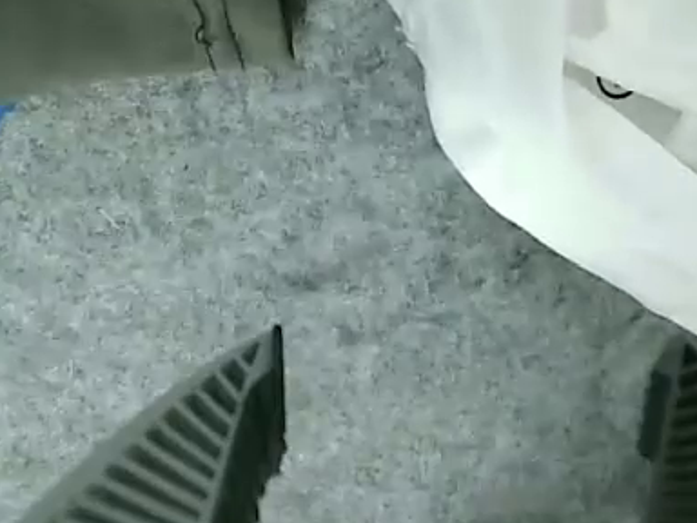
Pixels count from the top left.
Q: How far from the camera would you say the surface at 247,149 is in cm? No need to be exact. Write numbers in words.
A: Eighteen centimetres
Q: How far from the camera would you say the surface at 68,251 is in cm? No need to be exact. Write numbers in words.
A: Nineteen centimetres
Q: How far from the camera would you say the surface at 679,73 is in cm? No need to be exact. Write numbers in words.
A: Eighteen centimetres
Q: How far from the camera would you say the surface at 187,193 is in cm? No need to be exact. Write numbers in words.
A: Eighteen centimetres
